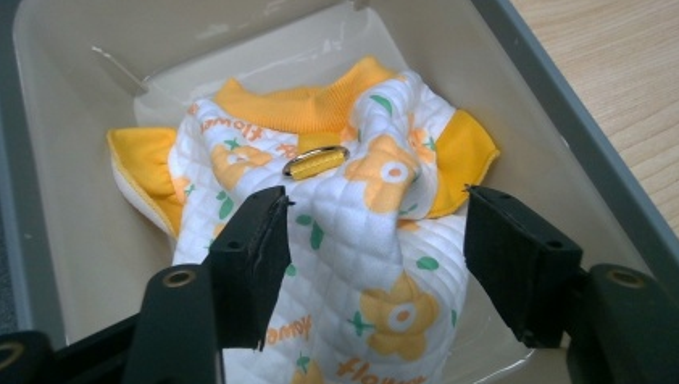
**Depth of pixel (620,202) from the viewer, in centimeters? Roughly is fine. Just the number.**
11

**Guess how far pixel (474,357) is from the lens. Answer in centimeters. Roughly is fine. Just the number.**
18

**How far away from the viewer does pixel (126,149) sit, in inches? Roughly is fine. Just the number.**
7

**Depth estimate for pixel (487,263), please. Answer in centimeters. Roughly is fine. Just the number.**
9

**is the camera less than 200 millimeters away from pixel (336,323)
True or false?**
true

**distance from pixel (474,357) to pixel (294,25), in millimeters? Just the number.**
229

